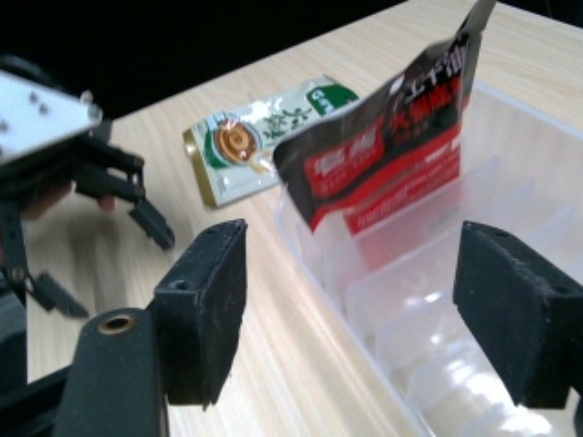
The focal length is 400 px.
Who's closer to the camera, pixel (356, 124) or pixel (146, 99)?
Answer: Pixel (356, 124).
What depth does the camera see the glossy red-and-black sachet located at (383, 137) at?
Answer: 0.183 metres.
I need to know which of pixel (113, 79) and pixel (549, 59) is farther from the camera.
Answer: Pixel (113, 79).
I need the depth offset of pixel (115, 290) relative to pixel (325, 368), please.
Answer: 0.073 metres.
What depth would a depth sensor at the camera report for pixel (328, 292)?
Answer: 0.221 metres.
Let me check the distance from pixel (325, 368) to the glossy red-and-black sachet located at (383, 137).
Answer: 0.136 metres.
